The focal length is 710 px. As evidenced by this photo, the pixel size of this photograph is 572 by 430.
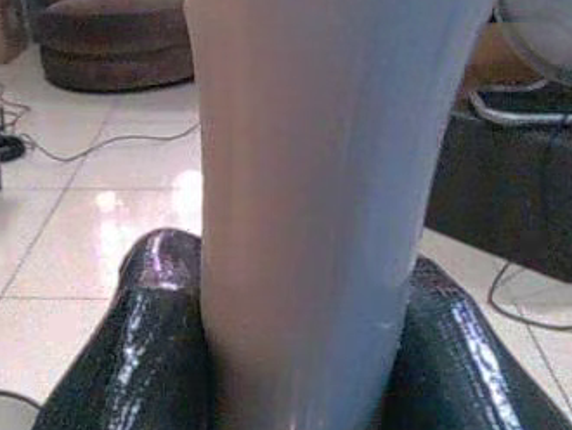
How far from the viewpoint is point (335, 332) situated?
0.063m

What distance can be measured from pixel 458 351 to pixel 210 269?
0.086 ft

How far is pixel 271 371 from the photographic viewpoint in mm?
66

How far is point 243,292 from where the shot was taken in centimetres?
6.3

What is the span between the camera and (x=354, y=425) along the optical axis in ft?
0.233

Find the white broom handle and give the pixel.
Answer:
(330,136)

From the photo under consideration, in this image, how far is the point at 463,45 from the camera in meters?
0.062

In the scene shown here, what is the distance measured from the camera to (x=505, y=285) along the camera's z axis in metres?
1.400

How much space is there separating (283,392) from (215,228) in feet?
0.057

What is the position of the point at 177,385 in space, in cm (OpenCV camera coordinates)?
(-1.0, 1.6, 6.4)

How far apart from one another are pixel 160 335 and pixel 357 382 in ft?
0.063

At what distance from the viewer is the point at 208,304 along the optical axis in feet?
0.223

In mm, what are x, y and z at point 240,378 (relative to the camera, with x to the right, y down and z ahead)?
(-5, 16, 69)

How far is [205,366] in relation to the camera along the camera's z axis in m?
0.070
